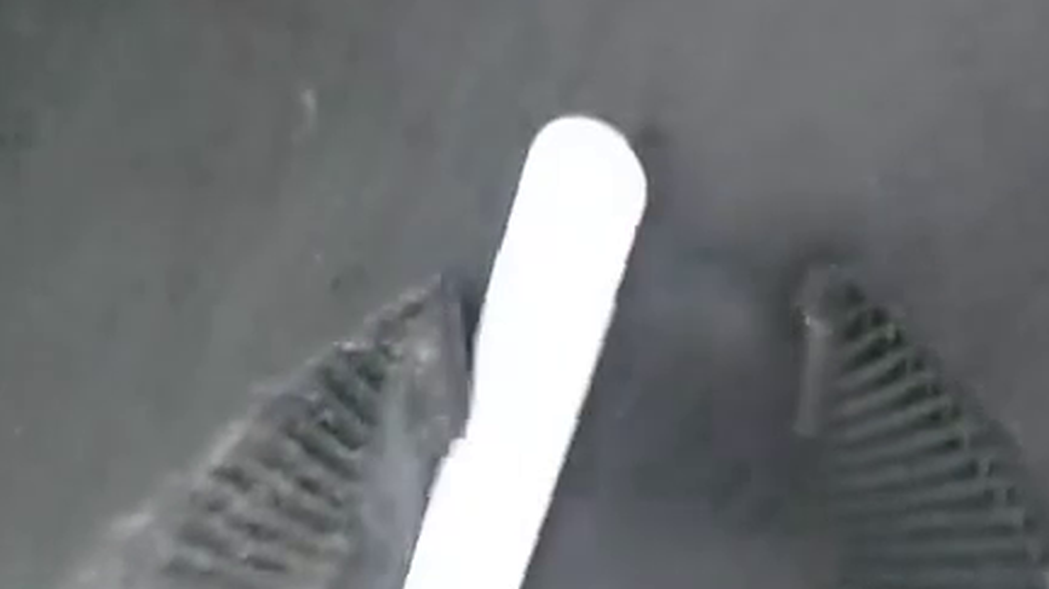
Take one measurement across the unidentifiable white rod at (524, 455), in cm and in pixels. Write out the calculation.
True size ≈ 1.2 cm
Endpoints: (461, 438), (561, 466)
Apparent size = √((561 − 461)² + (466 − 438)²) = 104 px
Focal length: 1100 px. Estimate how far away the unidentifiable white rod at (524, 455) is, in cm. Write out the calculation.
Depth = focal length × true size ÷ apparent size = 1100 × 1.2 ÷ 104 = 12.7 cm
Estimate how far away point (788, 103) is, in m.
0.121
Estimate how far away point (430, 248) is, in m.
0.127
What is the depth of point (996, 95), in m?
0.121
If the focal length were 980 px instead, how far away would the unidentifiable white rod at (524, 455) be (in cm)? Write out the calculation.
Depth = focal length × true size ÷ apparent size = 980 × 1.2 ÷ 104 = 11.3 cm
